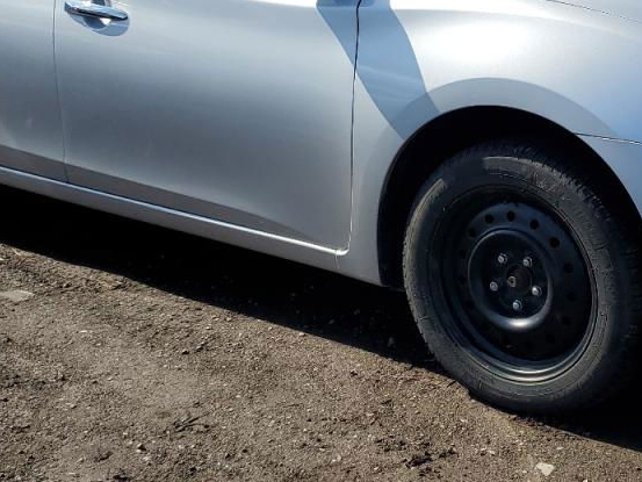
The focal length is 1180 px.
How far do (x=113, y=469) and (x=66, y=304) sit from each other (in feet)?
4.08

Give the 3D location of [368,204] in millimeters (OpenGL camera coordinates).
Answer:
(132, 99, -3254)

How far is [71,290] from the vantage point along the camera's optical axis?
4.29 meters

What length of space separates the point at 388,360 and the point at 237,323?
58 cm

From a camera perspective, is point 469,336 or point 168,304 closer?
point 469,336

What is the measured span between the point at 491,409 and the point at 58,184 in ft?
5.81

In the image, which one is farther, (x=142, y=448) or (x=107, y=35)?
(x=107, y=35)

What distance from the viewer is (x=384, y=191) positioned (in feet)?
10.6

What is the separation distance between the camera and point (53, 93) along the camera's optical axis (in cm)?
400

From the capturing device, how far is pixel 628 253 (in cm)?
279

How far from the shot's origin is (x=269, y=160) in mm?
3435

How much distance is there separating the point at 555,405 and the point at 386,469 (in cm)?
47

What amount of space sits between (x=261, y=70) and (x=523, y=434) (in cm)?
125

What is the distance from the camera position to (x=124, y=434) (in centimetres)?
321

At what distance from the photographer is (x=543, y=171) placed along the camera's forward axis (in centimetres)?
288

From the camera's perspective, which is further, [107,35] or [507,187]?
[107,35]

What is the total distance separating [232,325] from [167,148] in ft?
2.06

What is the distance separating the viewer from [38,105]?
4.06 metres

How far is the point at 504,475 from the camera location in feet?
9.57

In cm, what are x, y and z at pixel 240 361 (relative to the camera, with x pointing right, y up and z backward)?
(-24, -36, -364)

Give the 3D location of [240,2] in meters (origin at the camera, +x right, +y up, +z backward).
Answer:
(-0.23, 0.70, -3.44)
